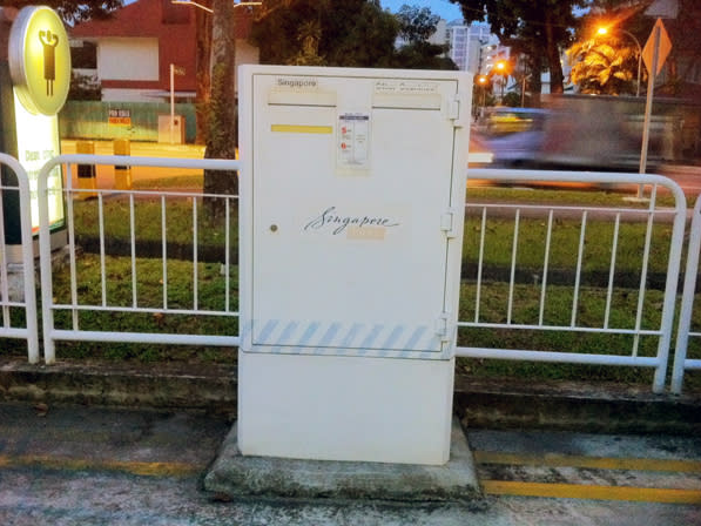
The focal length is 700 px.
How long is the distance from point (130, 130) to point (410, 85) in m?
36.6

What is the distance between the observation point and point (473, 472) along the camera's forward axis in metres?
3.42

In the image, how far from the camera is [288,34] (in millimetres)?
36346

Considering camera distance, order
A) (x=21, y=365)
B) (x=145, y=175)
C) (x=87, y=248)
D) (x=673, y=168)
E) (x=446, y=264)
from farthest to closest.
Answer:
(x=673, y=168)
(x=145, y=175)
(x=87, y=248)
(x=21, y=365)
(x=446, y=264)

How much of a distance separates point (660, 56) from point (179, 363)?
416 inches

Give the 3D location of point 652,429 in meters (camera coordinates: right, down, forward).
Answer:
(1.76, 0.97, 4.06)

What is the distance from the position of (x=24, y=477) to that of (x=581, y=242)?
3.21 meters

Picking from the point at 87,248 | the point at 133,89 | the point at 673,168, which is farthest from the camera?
the point at 133,89

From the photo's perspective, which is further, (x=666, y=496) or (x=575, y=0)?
(x=575, y=0)

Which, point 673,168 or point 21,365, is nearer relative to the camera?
point 21,365

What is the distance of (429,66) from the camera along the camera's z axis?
131 feet

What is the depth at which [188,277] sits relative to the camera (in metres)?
6.12

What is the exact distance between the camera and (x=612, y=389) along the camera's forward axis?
419 centimetres

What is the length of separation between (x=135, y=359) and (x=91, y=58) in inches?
2013

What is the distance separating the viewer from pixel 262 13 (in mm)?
28472

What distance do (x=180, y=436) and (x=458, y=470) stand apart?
156cm

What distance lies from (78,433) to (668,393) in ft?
11.2

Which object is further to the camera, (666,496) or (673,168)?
(673,168)

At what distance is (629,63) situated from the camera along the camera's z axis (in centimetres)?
4292

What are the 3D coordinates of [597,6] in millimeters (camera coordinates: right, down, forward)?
(12851, -13370, 36270)

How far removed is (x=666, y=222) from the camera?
374 inches

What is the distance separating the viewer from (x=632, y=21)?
37.3 m

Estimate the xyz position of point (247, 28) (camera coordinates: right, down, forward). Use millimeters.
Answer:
(-5788, -13123, 39005)
